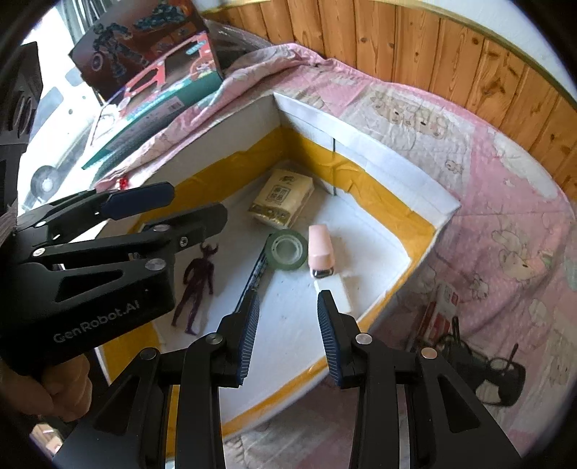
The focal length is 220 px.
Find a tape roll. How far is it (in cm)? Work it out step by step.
Pixel: (287, 248)
Endpoints: (286, 229), (286, 270)
Size in pixels = 270 − 229 = 41 px
True size ≈ 4.7 cm
Depth = focal length × true size ÷ size in pixels = 220 × 4.7 ÷ 41 = 25.2 cm
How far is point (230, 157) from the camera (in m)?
0.244
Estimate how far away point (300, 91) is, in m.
0.407
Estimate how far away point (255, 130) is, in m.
0.240
